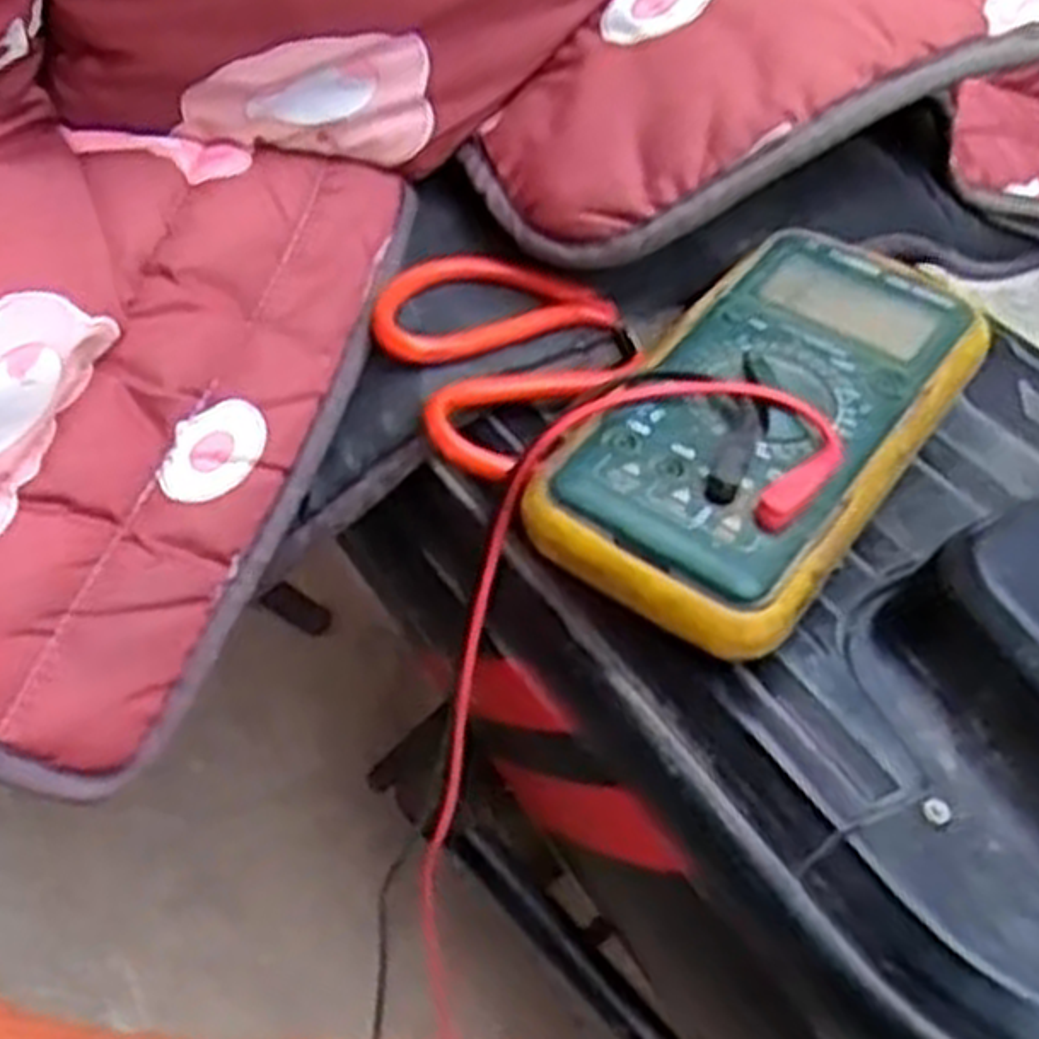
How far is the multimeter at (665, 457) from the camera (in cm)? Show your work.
Opposite edges: (878, 253), (624, 606)
Real span ~ 15.0 cm
Span in pixels = sqrt((878 - 624)**2 + (606 - 253)**2) = 435 px
Focal length ~ 1370 px
Distance from the camera = focal length * real span / span in pixels = 1370 * 15.0 / 435 = 47.2 cm
